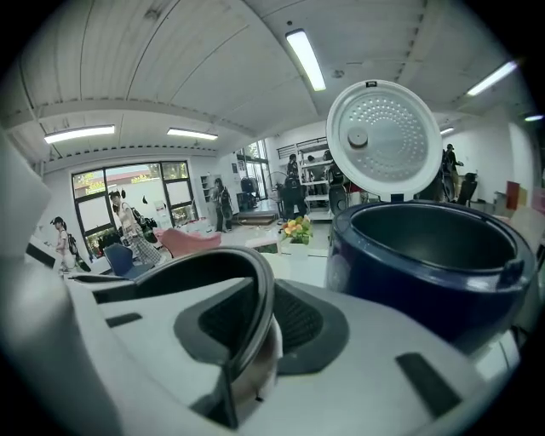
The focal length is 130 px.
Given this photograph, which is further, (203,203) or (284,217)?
(203,203)

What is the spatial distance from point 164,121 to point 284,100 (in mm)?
2504

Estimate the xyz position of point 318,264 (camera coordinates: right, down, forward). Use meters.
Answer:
(0.187, 0.164, 0.418)

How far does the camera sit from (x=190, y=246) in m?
1.31

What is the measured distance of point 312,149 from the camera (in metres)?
2.80

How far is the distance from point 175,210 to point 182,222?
17.91 inches

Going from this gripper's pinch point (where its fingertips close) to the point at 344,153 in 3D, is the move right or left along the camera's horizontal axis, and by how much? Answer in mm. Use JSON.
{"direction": "right", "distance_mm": 182}

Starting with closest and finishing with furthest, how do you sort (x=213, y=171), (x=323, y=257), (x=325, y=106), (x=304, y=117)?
(x=323, y=257) < (x=325, y=106) < (x=304, y=117) < (x=213, y=171)

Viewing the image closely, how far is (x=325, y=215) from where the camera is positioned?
295.1 centimetres

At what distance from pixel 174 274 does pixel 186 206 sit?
14.905 feet

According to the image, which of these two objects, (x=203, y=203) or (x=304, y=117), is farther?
(x=203, y=203)

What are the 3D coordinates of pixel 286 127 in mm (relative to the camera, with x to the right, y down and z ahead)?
(604, -2509, 3118)

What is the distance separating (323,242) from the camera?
2116mm

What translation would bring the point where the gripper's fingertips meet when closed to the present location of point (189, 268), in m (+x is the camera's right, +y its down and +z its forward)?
(-0.101, 0.020, 0.056)

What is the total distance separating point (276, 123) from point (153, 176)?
3.87 meters

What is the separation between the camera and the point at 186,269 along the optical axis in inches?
6.40

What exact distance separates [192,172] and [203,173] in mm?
411

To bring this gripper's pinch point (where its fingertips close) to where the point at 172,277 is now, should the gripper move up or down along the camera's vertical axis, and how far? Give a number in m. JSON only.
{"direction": "down", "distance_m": 0.036}

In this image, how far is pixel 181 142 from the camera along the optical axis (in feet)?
10.01

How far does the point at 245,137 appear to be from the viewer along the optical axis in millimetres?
3711

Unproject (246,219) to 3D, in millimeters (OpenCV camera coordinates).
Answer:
(-606, 54, 4227)

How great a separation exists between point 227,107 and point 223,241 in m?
2.99

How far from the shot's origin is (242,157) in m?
4.92

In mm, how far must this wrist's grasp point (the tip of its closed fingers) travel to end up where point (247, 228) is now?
3567

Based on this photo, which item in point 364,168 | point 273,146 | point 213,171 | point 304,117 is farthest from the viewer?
point 273,146

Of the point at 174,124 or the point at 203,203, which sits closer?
the point at 174,124

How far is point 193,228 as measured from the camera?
3.51 meters
